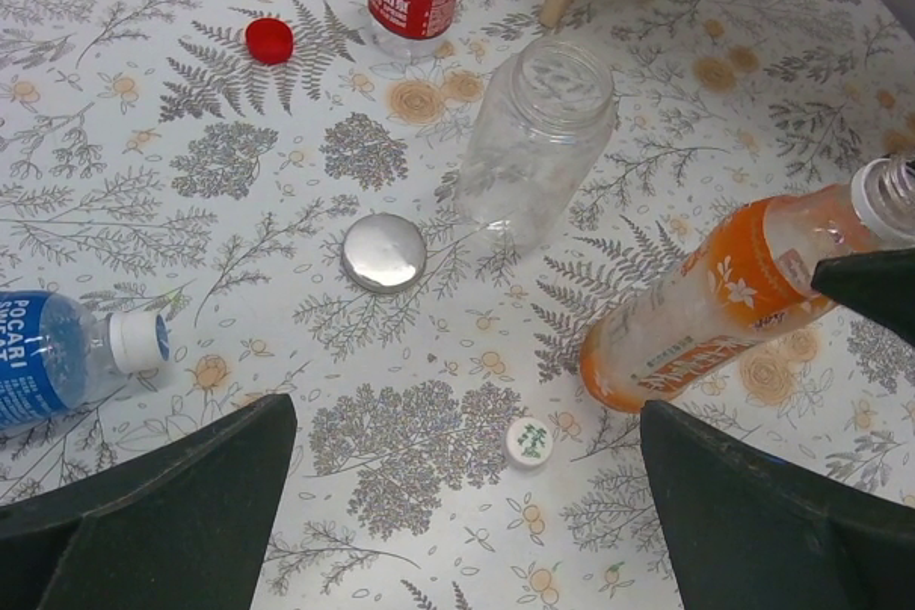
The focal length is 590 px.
If someone meant to list the orange-liquid bottle near [740, 293] and the white cap near [136, 334] from left to right but mistakenly went right to left, which would they name first, the orange-liquid bottle near [740, 293] or the white cap near [136, 334]?
the orange-liquid bottle
Cropping steadily from the right border, which object starts losing pixels first: the blue-labelled bottle near [65, 358] or the orange-liquid bottle near [740, 293]?
the orange-liquid bottle
To grab the white cap near [136, 334], should the operator jog the gripper to the left or right, as seen in the camera image?
left
Would choosing the blue-labelled bottle near [65, 358] be an error if the request was for whichever of the blue-labelled bottle near [65, 358] and the silver cap near [384, 248] is further left in the image?
no
